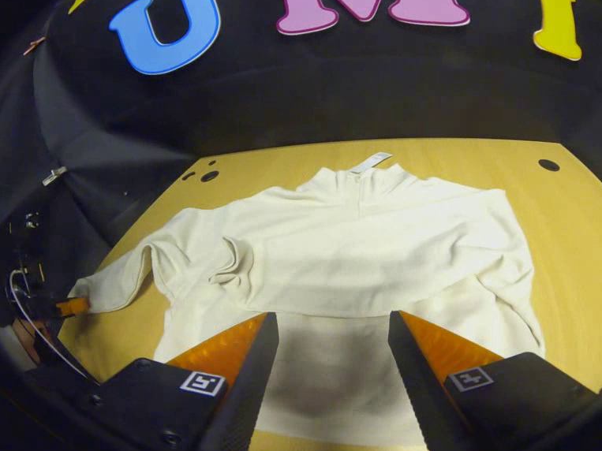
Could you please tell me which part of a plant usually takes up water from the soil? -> The roots usually take up water from the soil.
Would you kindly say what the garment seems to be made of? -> It seems to be made of soft fabric.
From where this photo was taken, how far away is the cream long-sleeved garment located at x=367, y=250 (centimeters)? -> Approx. 32.7 cm
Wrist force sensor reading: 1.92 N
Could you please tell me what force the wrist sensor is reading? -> The wrist force sensor is reading 1.92 N.
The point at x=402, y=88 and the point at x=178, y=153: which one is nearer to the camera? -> The point at x=402, y=88
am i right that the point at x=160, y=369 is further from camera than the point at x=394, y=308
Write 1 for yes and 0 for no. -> 0
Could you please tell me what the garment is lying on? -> The garment is lying on a flat tabletop.
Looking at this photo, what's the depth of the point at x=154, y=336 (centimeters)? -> Approx. 28.9 cm
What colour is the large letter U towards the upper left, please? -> Blue, with a paler edge.
